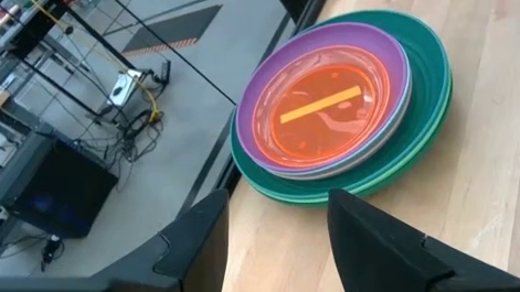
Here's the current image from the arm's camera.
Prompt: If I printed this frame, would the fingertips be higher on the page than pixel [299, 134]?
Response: no

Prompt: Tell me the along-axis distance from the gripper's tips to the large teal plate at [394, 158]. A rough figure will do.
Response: 8 in

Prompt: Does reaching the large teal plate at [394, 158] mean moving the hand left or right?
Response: right

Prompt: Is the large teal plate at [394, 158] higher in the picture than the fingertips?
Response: yes

